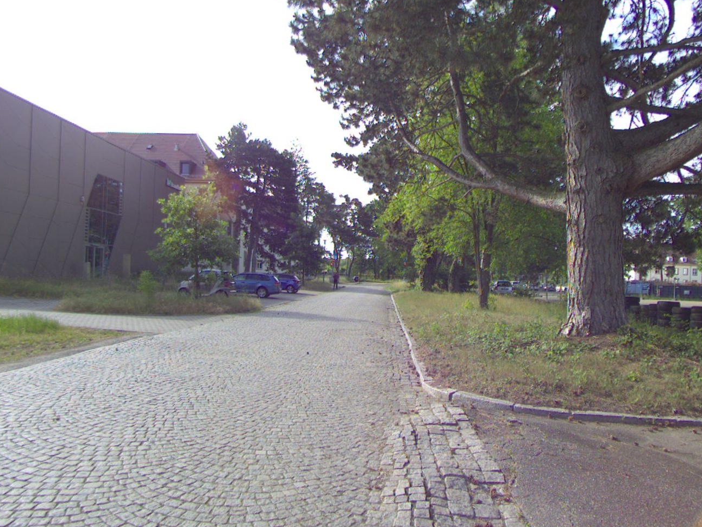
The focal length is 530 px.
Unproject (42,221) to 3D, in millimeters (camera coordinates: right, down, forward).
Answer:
(-18494, -2421, 31669)

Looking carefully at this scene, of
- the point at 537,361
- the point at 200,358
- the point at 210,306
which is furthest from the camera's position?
the point at 210,306

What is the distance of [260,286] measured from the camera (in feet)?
108

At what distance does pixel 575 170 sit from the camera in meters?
9.68

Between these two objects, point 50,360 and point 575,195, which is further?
point 575,195

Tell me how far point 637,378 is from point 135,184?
1689 inches

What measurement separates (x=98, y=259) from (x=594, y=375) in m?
37.9

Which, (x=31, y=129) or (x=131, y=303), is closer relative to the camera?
(x=131, y=303)

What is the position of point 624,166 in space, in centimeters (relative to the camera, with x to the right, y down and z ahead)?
(468, -159, 931)

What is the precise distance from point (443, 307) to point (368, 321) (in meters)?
3.66

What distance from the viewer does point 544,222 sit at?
2783cm

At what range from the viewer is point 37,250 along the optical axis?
31.2 meters

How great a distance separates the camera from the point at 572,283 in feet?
31.4

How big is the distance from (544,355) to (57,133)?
33758 mm

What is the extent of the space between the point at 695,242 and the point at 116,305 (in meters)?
17.0

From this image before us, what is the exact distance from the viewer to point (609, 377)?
22.3ft

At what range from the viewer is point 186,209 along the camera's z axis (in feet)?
72.4

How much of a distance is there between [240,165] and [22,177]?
1411 inches

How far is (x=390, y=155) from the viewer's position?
50.7 feet

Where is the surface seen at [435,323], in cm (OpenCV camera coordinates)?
(202, 139, 1287)

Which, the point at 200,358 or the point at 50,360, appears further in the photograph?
the point at 200,358

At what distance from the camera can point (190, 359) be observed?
852 cm

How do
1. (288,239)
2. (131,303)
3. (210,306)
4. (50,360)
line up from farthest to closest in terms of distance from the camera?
(288,239)
(210,306)
(131,303)
(50,360)
